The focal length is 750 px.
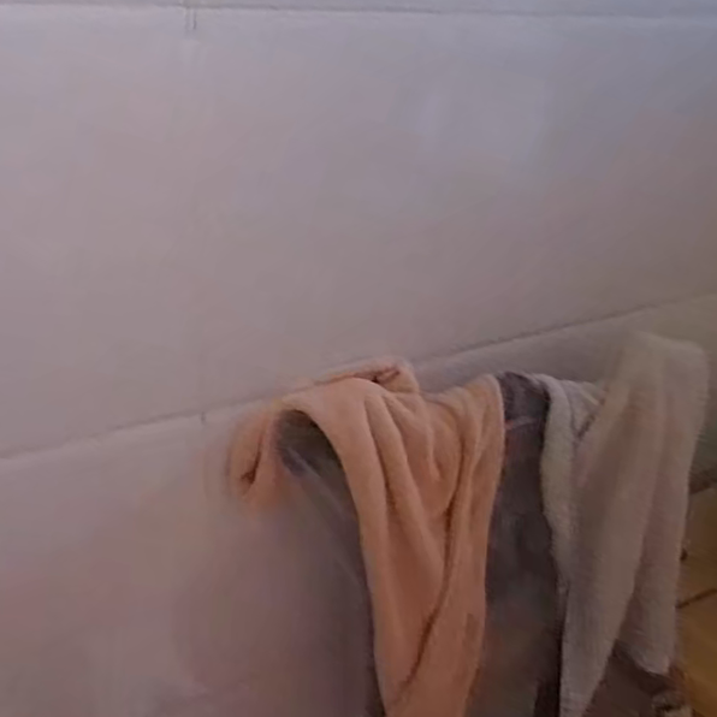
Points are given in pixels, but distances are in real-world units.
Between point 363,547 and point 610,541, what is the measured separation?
12.09 inches

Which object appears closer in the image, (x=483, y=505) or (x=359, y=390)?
(x=359, y=390)

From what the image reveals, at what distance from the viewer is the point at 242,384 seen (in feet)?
2.06

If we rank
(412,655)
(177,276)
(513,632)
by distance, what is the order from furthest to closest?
(513,632), (412,655), (177,276)

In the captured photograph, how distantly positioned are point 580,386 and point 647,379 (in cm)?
8.4

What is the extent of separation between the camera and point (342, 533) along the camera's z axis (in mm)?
615

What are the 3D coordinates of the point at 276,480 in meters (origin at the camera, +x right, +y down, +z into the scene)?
(-0.068, 0.099, 0.607)

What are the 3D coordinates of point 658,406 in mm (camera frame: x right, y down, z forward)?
(274, 44, 742)

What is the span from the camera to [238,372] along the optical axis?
624 mm

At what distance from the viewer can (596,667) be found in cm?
79.3

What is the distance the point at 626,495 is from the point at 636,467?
31 mm

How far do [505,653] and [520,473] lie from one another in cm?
25.7

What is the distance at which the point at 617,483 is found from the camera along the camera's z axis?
771 mm

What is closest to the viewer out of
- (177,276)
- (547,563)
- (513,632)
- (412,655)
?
(177,276)

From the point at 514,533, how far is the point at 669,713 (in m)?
0.25

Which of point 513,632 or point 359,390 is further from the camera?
point 513,632

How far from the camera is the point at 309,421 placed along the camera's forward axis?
58.3 cm

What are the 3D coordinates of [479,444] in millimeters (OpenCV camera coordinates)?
(100, 73, 661)

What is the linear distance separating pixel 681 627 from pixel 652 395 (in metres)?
0.27

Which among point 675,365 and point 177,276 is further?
point 675,365

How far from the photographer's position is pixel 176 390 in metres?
0.59

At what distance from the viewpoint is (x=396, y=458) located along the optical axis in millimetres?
616

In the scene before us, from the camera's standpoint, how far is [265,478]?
60.8 centimetres
